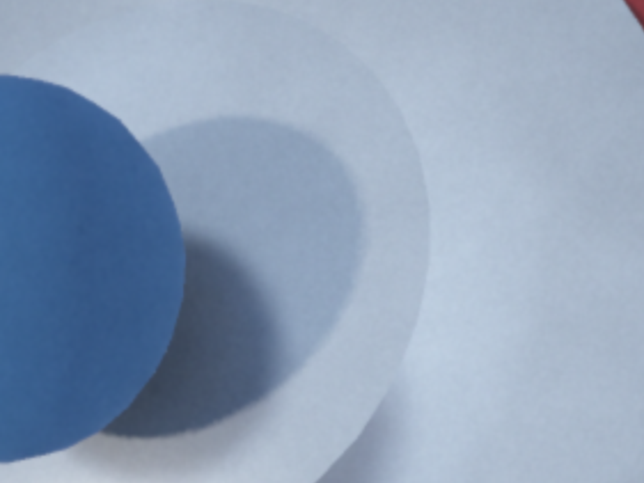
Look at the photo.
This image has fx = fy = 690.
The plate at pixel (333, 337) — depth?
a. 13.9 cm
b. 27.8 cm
a
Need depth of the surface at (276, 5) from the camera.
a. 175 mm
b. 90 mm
a
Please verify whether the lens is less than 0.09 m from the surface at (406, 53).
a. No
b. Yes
a
